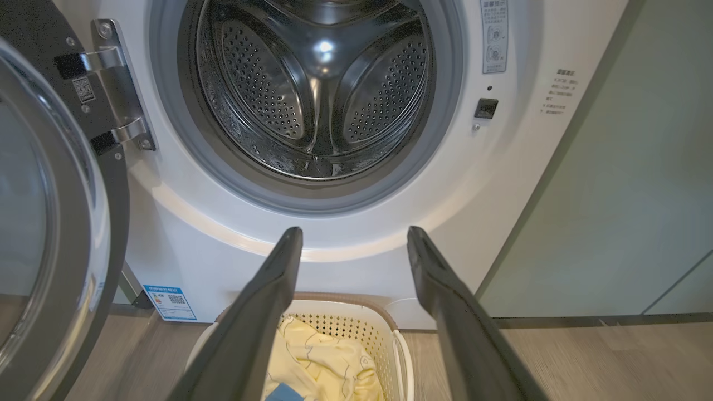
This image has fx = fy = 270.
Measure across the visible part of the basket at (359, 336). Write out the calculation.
Actual span ≈ 19.8 cm
Edges: (314, 300), (413, 379)
Apparent span = √((413 - 314)² + (379 - 300)²) = 127 px
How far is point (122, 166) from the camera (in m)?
0.29
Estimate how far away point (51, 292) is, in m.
0.21
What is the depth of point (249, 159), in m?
0.38
